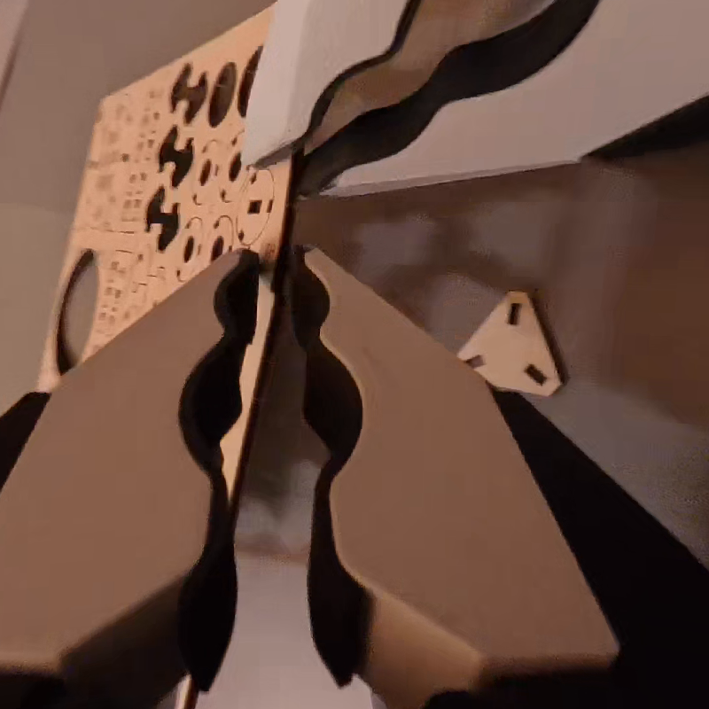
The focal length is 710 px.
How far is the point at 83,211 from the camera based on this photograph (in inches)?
9.99

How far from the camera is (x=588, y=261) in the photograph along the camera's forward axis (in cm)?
19.4

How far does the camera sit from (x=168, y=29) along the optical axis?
27.7 centimetres

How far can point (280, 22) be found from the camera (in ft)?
0.395
